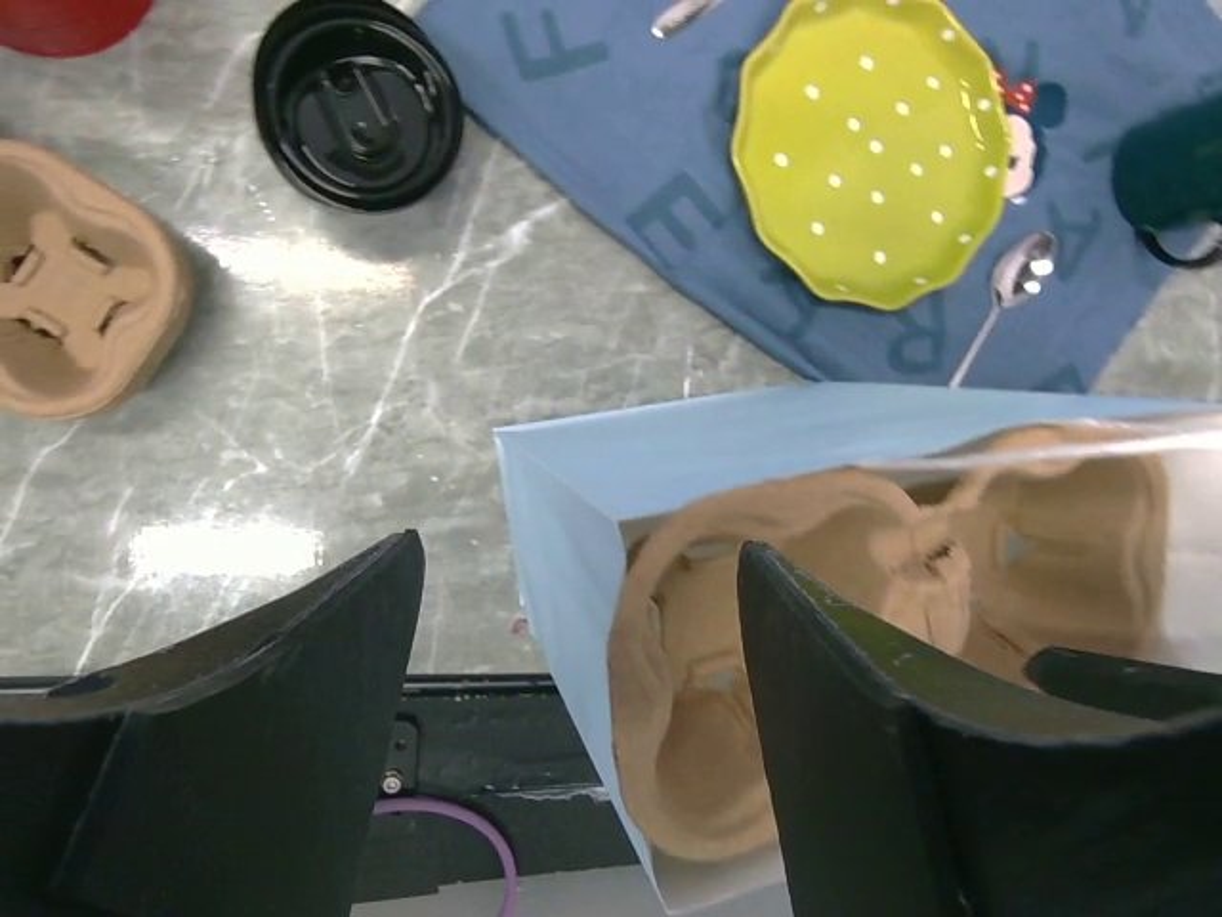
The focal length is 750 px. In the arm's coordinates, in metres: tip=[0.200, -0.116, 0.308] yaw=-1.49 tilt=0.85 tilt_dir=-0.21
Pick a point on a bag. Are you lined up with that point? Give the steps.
Bag: pixel (634, 486)
Where the gripper would land if lowered straight down: (445, 453)
Offset right in the picture ≈ 0.034 m
Offset up in the picture ≈ 0.006 m, ignoring height (the point only appears below the landing spot because of the viewpoint)
Picture right, in the arm's axes = (cos(yaw), sin(yaw)) = (cos(-1.49), sin(-1.49)) = (0.081, -0.997)
Picture up, in the arm's axes = (-sin(yaw), cos(yaw)) = (0.997, 0.081)
Move = offset right × picture right + offset up × picture up = 0.034 × (0.081, -0.997) + 0.006 × (0.997, 0.081) = (0.009, -0.033) m
Target = tip + move = (0.200, -0.116) + (0.009, -0.033) = (0.209, -0.149) m
Distance to move = √(0.009² + (-0.033)²) = 0.034 m
Lined up (within 0.02 m)? 0.034 ≥ 0.02, so no
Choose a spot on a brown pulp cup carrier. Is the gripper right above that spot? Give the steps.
Brown pulp cup carrier: pixel (96, 281)
Where the gripper would land if lowered straight down: (445, 453)
Offset right in the picture ≈ -0.168 m
Offset up in the picture ≈ 0.087 m
Picture right, in the arm's axes = (cos(yaw), sin(yaw)) = (cos(-1.49), sin(-1.49)) = (0.081, -0.997)
Picture up, in the arm's axes = (-sin(yaw), cos(yaw)) = (0.997, 0.081)
Move = offset right × picture right + offset up × picture up = -0.168 × (0.081, -0.997) + 0.087 × (0.997, 0.081) = (0.073, 0.175) m
Target = tip + move = (0.200, -0.116) + (0.073, 0.175) = (0.273, 0.059) m
Distance to move = √(0.073² + 0.175²) = 0.190 m
Lined up (within 0.02 m)? 0.190 ≥ 0.02, so no
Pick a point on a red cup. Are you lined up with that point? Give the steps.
Red cup: pixel (96, 33)
Where the gripper would land if lowered straight down: (445, 453)
Offset right in the picture ≈ -0.166 m
Offset up in the picture ≈ 0.208 m
Picture right, in the arm's axes = (cos(yaw), sin(yaw)) = (cos(-1.49), sin(-1.49)) = (0.081, -0.997)
Picture up, in the arm's axes = (-sin(yaw), cos(yaw)) = (0.997, 0.081)
Move = offset right × picture right + offset up × picture up = -0.166 × (0.081, -0.997) + 0.208 × (0.997, 0.081) = (0.194, 0.182) m
Target = tip + move = (0.200, -0.116) + (0.194, 0.182) = (0.394, 0.066) m
Distance to move = √(0.194² + 0.182²) = 0.266 m
Lined up (within 0.02 m)? 0.266 ≥ 0.02, so no
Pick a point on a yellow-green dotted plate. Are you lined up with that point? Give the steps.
Yellow-green dotted plate: pixel (871, 138)
Where the gripper would land if lowered straight down: (445, 453)
Offset right in the picture ≈ 0.265 m
Offset up in the picture ≈ 0.200 m
Picture right, in the arm's axes = (cos(yaw), sin(yaw)) = (cos(-1.49), sin(-1.49)) = (0.081, -0.997)
Picture up, in the arm's axes = (-sin(yaw), cos(yaw)) = (0.997, 0.081)
Move = offset right × picture right + offset up × picture up = 0.265 × (0.081, -0.997) + 0.200 × (0.997, 0.081) = (0.221, -0.248) m
Target = tip + move = (0.200, -0.116) + (0.221, -0.248) = (0.421, -0.364) m
Distance to move = √(0.221² + (-0.248)²) = 0.332 m
Lined up (within 0.02 m)? 0.332 ≥ 0.02, so no
